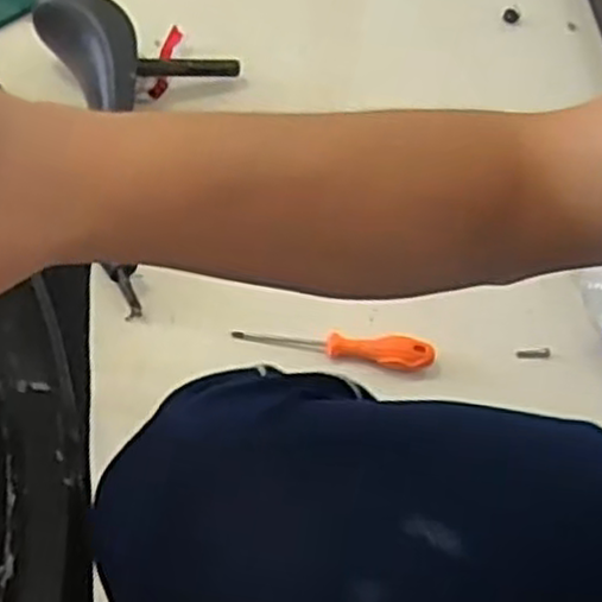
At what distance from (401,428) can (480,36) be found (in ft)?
2.863

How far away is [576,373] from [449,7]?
0.524 m

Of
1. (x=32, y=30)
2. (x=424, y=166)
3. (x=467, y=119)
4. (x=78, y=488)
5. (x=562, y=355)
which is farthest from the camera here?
(x=32, y=30)

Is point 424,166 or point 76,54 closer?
point 424,166

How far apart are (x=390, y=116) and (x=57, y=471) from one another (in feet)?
0.675

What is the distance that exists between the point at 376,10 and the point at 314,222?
3.103 feet

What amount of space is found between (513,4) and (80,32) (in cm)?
57.3

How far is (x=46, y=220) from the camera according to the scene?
19.7 centimetres

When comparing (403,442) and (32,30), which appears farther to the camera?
(32,30)

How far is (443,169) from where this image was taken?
1.027ft

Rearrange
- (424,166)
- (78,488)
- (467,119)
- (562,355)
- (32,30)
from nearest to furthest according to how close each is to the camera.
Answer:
(424,166)
(467,119)
(78,488)
(562,355)
(32,30)

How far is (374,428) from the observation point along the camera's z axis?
0.388 m

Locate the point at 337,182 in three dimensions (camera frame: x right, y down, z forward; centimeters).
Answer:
(1.2, -3.8, 28.4)

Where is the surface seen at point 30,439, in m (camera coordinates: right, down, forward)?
(-0.117, 0.060, 0.378)

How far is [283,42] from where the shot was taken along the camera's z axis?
1.109 m

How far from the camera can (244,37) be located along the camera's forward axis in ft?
3.576

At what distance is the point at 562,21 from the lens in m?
1.154

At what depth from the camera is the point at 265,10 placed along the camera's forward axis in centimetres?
111.7

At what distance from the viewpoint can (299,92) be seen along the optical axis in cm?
108.3

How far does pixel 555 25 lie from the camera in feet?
3.785

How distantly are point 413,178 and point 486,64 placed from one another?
925mm

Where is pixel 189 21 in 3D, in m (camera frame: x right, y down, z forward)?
(-0.141, -0.353, 1.083)

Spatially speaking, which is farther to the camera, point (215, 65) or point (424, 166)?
point (215, 65)
